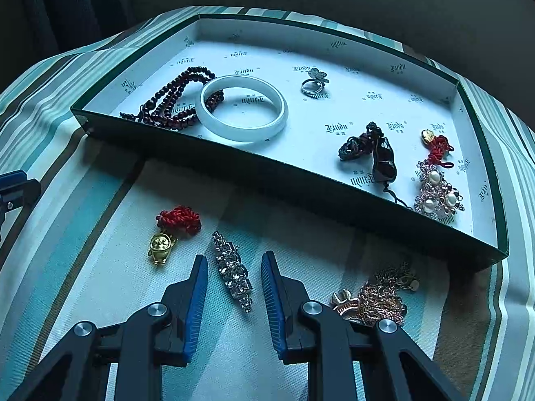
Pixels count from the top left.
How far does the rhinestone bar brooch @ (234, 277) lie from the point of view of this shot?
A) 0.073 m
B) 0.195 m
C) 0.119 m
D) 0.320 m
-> C)
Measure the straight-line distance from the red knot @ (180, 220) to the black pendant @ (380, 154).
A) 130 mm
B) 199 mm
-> A)
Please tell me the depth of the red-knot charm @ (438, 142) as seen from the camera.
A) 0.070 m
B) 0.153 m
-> B)
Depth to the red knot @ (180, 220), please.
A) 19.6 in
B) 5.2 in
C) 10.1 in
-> B)
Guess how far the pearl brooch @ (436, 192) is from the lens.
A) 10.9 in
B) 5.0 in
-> B)
